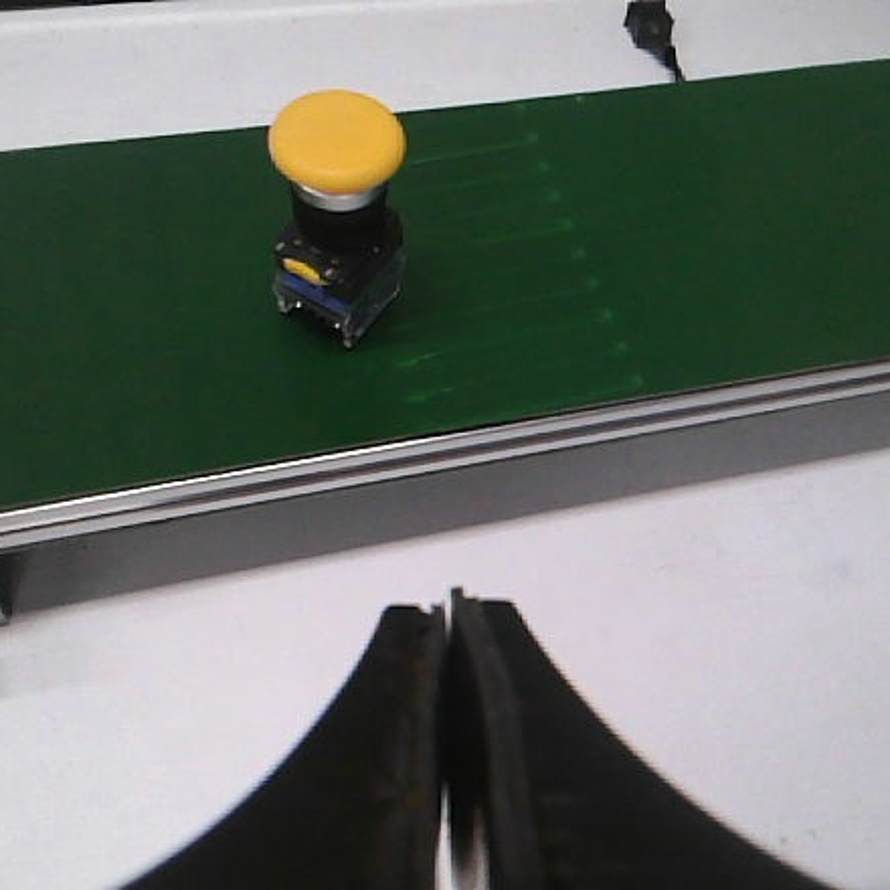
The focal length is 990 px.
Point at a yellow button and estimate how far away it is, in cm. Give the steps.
Pixel: (334, 140)
Edge pixels: (270, 141), (405, 141)
Size in the image = 405 - 270 = 135 px
Actual size ≈ 3.8 cm
Distance = focal length * actual size / size in the image = 990 * 3.8 / 135 = 27.9 cm
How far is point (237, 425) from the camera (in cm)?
31.4
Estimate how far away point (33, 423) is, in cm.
30.9
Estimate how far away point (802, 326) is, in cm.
35.2
